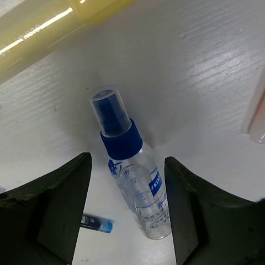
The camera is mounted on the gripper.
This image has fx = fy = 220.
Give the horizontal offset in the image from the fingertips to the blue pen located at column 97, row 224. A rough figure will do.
3 centimeters to the left.

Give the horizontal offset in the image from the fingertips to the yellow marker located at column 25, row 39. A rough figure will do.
5 centimeters to the left.

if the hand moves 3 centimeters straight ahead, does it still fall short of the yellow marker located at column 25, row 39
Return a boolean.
False

